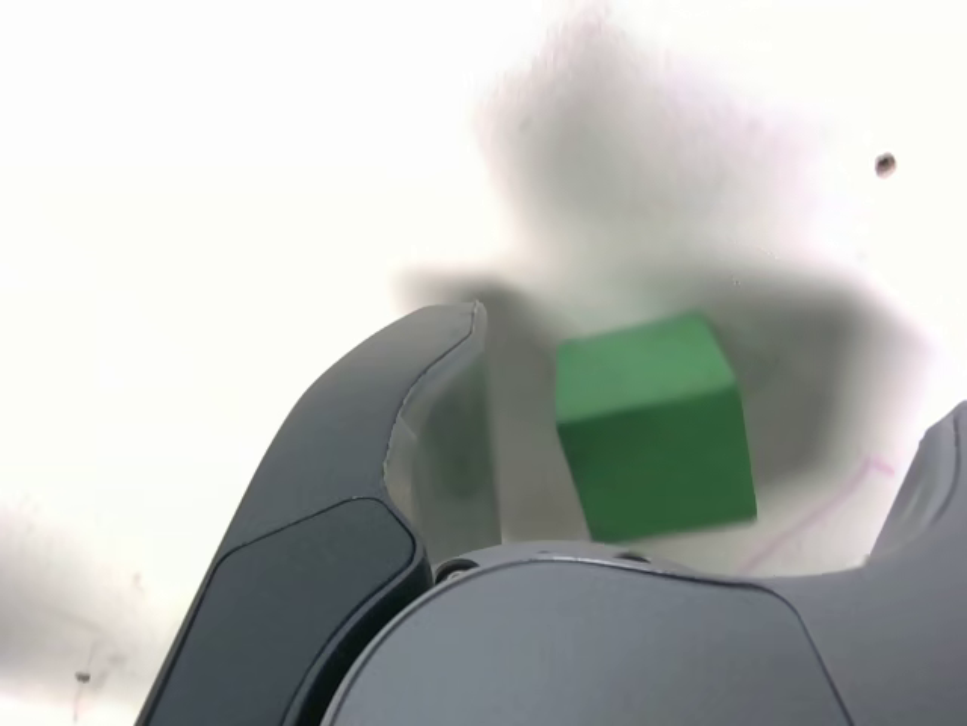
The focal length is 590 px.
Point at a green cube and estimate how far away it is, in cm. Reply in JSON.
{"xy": [670, 477], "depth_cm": 12.8}
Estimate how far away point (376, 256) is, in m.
0.159
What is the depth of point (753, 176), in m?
0.138
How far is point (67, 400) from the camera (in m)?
0.196
